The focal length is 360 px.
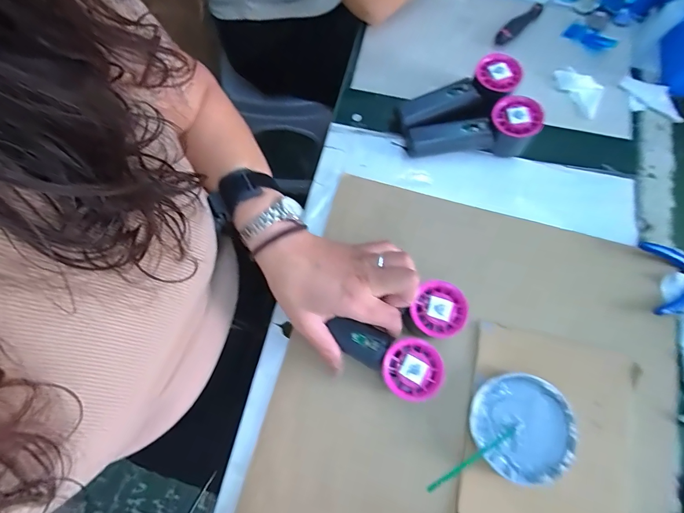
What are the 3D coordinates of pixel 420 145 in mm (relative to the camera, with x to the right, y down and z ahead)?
(98, -139, 451)

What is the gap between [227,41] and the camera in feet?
2.37

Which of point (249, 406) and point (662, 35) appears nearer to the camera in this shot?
point (249, 406)

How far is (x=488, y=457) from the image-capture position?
35.6 cm

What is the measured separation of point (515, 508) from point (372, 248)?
0.29 m

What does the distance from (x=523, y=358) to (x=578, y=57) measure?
0.43 meters

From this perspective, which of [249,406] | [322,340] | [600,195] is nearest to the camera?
[322,340]

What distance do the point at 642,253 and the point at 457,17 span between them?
418mm

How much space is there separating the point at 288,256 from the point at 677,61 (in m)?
0.59

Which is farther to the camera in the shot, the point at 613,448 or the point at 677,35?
the point at 677,35

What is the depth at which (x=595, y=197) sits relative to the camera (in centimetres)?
45.6

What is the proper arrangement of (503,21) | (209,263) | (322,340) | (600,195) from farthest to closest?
1. (503,21)
2. (600,195)
3. (322,340)
4. (209,263)

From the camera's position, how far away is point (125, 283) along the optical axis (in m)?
0.20

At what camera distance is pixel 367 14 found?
0.51 meters

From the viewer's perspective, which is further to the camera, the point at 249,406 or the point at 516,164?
the point at 516,164

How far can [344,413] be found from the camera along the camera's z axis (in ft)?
1.27

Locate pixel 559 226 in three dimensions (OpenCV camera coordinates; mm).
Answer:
(267, -37, 443)

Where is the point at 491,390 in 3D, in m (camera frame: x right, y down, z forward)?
(0.156, 0.140, 0.378)

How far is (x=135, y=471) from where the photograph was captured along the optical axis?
1.00 meters

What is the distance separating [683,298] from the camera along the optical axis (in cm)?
41.8

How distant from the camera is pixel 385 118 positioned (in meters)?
0.49

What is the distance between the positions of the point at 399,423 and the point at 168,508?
0.96 metres

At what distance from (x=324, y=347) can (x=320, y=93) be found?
58.1 centimetres
